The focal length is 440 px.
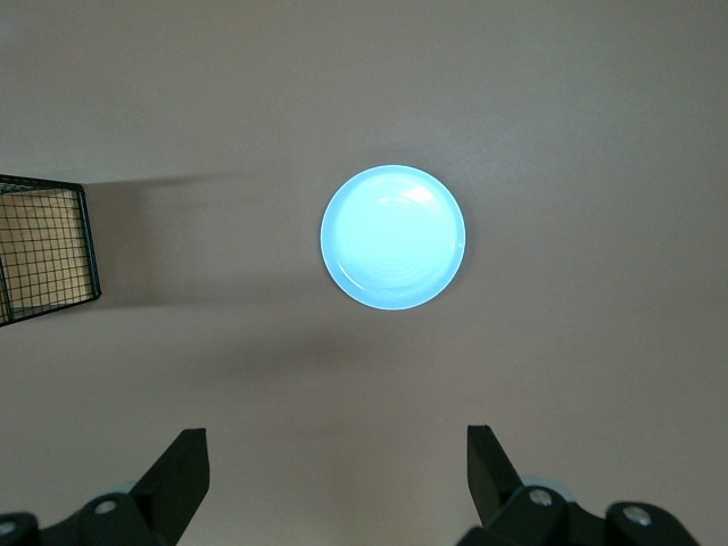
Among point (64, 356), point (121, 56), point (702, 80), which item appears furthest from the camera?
point (64, 356)

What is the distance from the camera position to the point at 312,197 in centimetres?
57.4

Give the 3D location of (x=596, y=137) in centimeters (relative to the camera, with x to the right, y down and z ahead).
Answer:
(28.4, -17.1, 54.1)

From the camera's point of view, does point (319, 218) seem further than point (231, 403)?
No

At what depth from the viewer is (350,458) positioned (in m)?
0.62

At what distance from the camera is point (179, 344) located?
0.61m

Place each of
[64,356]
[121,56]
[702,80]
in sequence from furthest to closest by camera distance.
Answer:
[64,356] → [121,56] → [702,80]

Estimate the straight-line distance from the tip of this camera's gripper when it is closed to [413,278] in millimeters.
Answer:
423

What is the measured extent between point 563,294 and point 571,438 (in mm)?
202

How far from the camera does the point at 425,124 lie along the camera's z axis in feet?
1.81

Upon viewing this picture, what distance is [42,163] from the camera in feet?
1.92

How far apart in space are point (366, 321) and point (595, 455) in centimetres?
36.6

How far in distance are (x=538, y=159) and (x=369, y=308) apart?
0.29m

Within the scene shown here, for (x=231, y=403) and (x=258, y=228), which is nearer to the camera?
(x=258, y=228)

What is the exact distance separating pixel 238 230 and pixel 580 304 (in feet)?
1.51

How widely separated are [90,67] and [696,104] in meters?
0.76

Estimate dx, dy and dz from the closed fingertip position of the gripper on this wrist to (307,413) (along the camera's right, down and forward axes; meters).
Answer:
(-0.072, 0.135, 0.452)

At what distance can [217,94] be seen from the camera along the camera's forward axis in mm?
561

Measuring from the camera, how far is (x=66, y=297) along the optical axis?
567 mm

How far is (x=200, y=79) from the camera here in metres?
0.56

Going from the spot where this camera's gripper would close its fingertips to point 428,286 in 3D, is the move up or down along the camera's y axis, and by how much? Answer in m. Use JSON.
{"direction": "up", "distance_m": 0.045}

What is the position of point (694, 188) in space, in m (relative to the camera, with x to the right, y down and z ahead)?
(0.408, -0.108, 0.542)

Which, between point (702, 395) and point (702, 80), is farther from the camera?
point (702, 395)

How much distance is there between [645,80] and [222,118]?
20.72 inches

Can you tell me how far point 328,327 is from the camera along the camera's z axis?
597 millimetres

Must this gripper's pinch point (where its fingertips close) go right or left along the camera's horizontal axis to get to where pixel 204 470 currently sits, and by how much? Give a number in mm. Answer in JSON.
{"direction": "left", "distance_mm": 43}

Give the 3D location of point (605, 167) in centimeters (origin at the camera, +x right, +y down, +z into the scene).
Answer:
(29.8, -13.4, 54.5)
